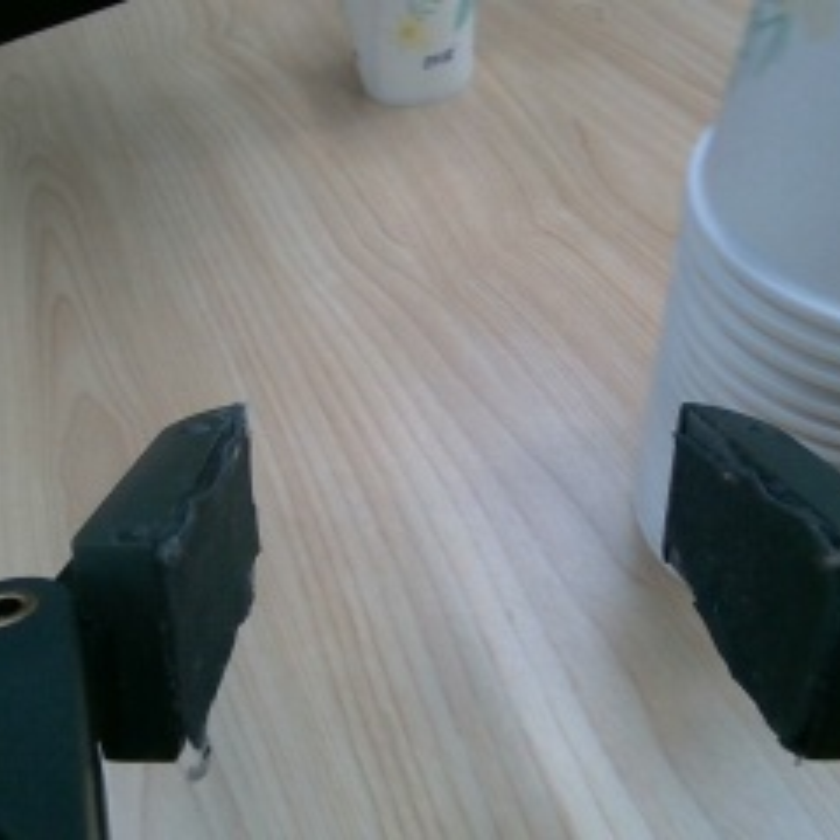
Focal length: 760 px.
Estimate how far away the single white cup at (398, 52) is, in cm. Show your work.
True size ≈ 5.3 cm
Edges: (355, 52), (474, 52)
Size in pixels = 474 − 355 = 119 px
Depth = focal length × true size ÷ size in pixels = 760 × 5.3 ÷ 119 = 33.8 cm
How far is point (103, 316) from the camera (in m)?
0.29
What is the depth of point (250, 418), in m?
0.25
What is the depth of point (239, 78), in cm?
39.0
